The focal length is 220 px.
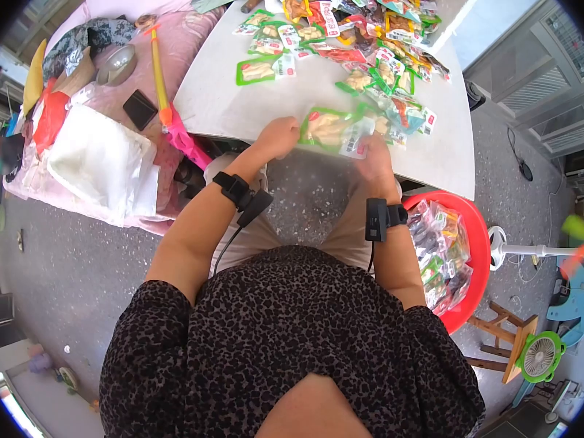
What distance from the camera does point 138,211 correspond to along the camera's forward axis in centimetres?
47.3

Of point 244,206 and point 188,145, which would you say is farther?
point 188,145

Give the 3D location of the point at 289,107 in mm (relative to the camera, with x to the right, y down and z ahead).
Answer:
(-6, -238, 436)

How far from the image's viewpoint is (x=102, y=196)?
415 millimetres

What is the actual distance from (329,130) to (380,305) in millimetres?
315

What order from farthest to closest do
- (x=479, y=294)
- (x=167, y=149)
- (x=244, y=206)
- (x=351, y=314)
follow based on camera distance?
(x=479, y=294) → (x=167, y=149) → (x=244, y=206) → (x=351, y=314)

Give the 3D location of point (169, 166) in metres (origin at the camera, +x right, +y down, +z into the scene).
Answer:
(-0.358, -0.153, 0.571)

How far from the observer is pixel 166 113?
41.8cm

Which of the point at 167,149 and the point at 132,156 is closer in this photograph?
the point at 132,156

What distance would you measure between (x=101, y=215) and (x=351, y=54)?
29.21 inches

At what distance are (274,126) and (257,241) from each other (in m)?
0.24

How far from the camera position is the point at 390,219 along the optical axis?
0.36m

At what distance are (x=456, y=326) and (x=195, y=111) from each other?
4.406 ft

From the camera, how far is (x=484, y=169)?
0.94m

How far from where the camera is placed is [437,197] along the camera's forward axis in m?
0.80

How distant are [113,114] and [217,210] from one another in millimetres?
610

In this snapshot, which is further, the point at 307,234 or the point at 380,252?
the point at 307,234

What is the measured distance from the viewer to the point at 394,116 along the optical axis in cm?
42.4

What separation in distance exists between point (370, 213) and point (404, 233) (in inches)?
3.06

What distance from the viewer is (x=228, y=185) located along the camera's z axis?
32.0 centimetres

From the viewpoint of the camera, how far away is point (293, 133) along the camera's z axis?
376 millimetres

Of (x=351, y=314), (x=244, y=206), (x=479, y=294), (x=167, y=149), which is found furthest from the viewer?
(x=479, y=294)

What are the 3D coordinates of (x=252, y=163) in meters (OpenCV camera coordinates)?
(-0.062, -0.087, 0.340)
